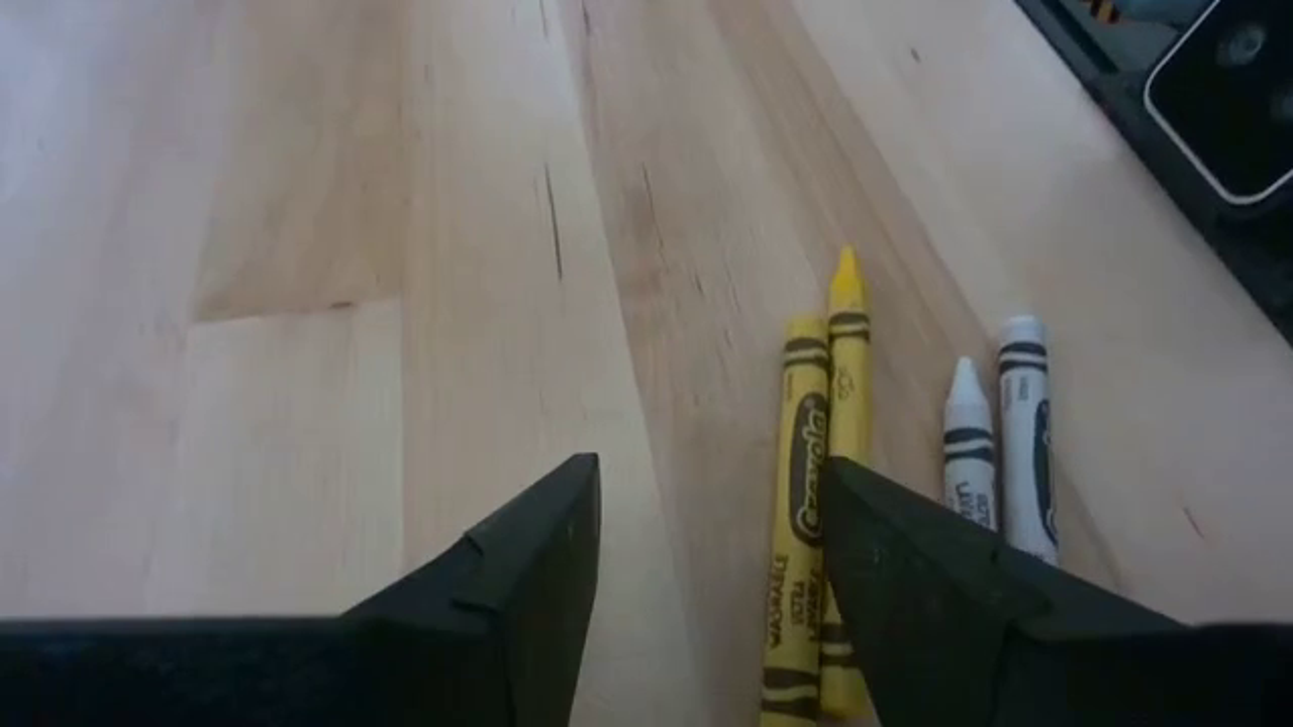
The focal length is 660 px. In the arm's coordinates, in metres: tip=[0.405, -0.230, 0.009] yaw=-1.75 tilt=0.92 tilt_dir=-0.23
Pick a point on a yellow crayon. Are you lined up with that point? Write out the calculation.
Yellow crayon: at (797, 538)
Going straight down, the gripper lands at: (705, 504)
Offset right in the image ≈ 0.015 m
Offset up in the image ≈ -0.008 m
Image right, in the arm's axes = (cos(yaw), sin(yaw)) = (cos(-1.75), sin(-1.75)) = (-0.178, -0.984)
Image up, in the arm's axes = (-sin(yaw), cos(yaw)) = (0.984, -0.178)
Move = offset right × image right + offset up × image up = 0.015 × (-0.178, -0.984) + (-0.008) × (0.984, -0.178) = (-0.011, -0.013) m
New position = tip + move = (0.405, -0.230) + (-0.011, -0.013) = (0.394, -0.243) m
Length of the move = √((-0.011)² + (-0.013)²) = 0.017 m
Lined up (within 0.02 m)? 0.017 < 0.02, so yes
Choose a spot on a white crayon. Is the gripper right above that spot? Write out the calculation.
White crayon: at (1021, 356)
Going straight down, the gripper lands at: (705, 504)
Offset right in the image ≈ 0.062 m
Offset up in the image ≈ 0.028 m
Image right, in the arm's axes = (cos(yaw), sin(yaw)) = (cos(-1.75), sin(-1.75)) = (-0.178, -0.984)
Image up, in the arm's axes = (-sin(yaw), cos(yaw)) = (0.984, -0.178)
Move = offset right × image right + offset up × image up = 0.062 × (-0.178, -0.984) + 0.028 × (0.984, -0.178) = (0.017, -0.066) m
New position = tip + move = (0.405, -0.230) + (0.017, -0.066) = (0.422, -0.296) m
Length of the move = √(0.017² + (-0.066)²) = 0.068 m
Lined up (within 0.02 m)? 0.068 ≥ 0.02, so no
